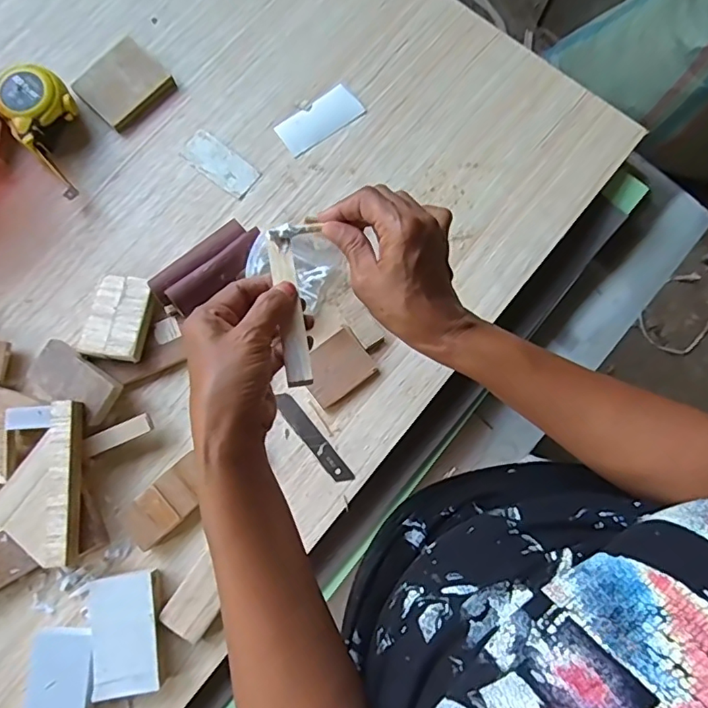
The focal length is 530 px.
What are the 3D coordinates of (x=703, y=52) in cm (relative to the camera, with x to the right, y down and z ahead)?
(65.1, -56.1, 98.9)

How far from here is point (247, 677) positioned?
0.279 metres

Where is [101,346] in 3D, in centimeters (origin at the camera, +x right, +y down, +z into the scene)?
(-22.7, -0.7, 47.7)

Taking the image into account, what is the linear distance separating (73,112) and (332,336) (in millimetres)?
339

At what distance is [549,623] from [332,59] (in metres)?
0.548

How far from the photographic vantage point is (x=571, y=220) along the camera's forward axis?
0.524m

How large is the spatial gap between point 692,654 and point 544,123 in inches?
19.89

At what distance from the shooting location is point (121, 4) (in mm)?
570

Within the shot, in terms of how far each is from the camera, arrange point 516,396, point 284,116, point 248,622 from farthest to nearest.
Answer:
point 284,116
point 516,396
point 248,622

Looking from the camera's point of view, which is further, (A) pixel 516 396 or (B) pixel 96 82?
(B) pixel 96 82

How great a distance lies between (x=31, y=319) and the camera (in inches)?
19.91

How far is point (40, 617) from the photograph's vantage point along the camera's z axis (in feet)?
1.490

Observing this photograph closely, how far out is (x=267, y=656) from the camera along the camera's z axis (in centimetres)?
28.1

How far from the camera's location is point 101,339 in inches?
18.86

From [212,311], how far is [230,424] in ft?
0.252

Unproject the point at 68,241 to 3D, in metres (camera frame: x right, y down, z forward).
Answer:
(-0.283, -0.111, 0.526)

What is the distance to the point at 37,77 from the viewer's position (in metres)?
0.508

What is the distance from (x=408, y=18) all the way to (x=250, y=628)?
0.588 meters

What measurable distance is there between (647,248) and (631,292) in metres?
0.058

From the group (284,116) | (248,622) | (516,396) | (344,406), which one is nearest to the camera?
(248,622)

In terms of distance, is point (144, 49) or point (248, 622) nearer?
point (248, 622)

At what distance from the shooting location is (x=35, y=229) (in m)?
0.529

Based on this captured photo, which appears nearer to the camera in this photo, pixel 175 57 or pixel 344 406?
pixel 344 406
